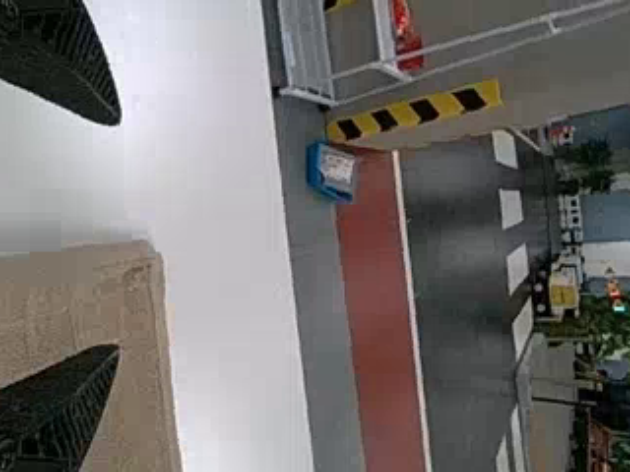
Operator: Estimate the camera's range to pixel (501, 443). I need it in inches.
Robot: The camera is 191 in from pixel (501, 443).
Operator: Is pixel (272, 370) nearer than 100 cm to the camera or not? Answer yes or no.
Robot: Yes
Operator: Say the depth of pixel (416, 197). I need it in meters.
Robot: 3.25 m, roughly.
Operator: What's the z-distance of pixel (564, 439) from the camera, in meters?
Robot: Roughly 8.84 m.
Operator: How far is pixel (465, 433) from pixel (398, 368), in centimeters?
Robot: Just about 162 cm.
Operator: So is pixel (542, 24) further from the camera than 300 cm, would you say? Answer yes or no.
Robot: No
